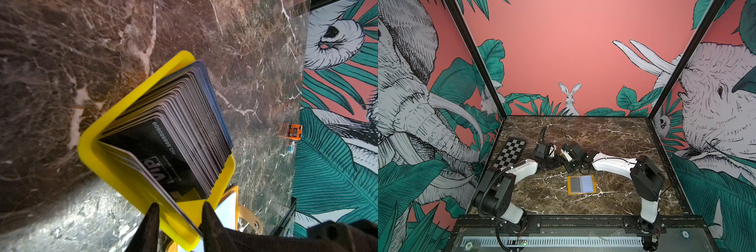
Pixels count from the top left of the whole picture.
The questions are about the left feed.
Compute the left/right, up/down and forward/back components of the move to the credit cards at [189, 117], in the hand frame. Shift 1 centimeter to the right, 5 centimeters up and 3 centimeters forward.
